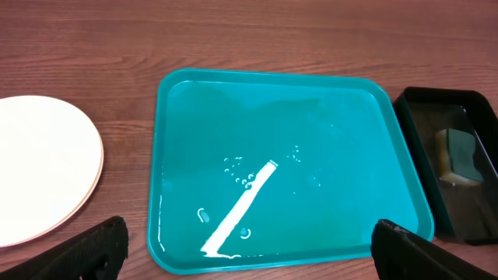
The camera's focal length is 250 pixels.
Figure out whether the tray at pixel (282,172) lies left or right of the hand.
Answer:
right
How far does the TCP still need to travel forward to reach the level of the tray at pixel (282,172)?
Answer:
9.9 inches
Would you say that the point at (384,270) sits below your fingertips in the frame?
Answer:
yes
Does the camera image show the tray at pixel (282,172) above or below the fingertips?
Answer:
above
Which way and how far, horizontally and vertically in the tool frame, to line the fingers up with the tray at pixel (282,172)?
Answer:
right: 2.0 inches / down: 5.5 inches
